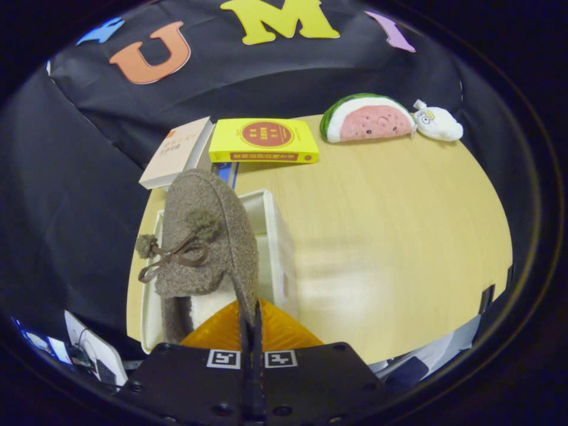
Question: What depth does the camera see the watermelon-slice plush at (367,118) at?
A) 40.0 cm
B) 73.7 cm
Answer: A

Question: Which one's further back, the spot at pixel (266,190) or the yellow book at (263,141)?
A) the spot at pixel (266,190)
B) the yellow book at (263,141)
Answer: B

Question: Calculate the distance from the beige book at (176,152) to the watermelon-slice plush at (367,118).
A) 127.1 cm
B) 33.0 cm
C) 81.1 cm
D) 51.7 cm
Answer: D

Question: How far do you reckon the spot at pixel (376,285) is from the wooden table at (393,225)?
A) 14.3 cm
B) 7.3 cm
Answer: A

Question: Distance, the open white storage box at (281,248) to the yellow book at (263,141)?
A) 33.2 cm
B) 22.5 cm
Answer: A

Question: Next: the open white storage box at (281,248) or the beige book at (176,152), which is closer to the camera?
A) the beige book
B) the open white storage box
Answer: B

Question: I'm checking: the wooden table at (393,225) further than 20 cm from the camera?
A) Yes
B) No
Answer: A

